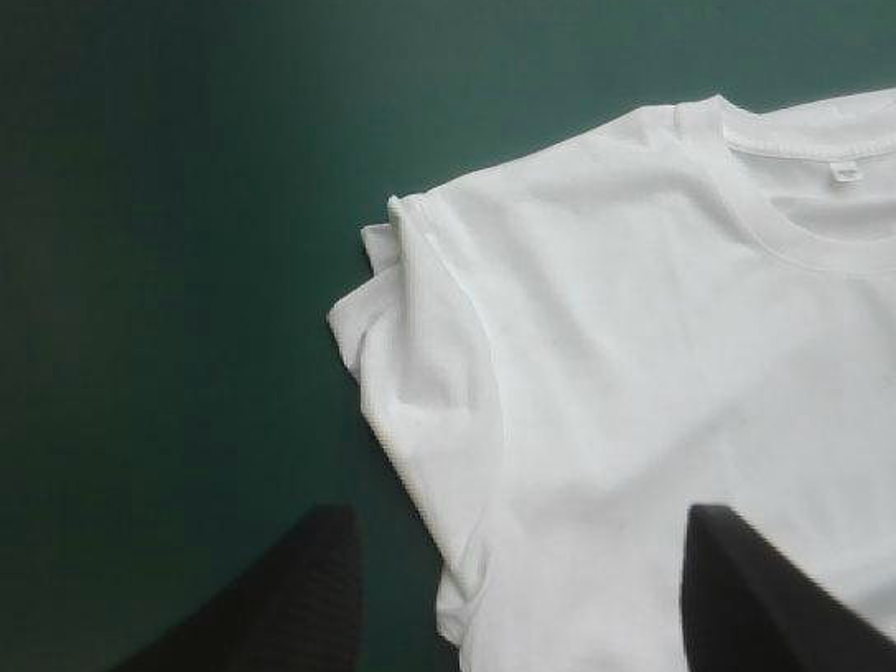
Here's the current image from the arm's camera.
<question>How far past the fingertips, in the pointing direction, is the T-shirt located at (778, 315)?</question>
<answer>33 centimetres</answer>
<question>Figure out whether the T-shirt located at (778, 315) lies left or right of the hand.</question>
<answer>Right</answer>
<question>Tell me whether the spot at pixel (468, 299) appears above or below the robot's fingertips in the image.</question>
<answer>Above</answer>
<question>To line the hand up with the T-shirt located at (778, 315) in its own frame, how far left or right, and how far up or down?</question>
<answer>Right 14 centimetres, down 7 centimetres</answer>
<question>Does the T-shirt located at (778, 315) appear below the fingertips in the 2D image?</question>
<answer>No</answer>
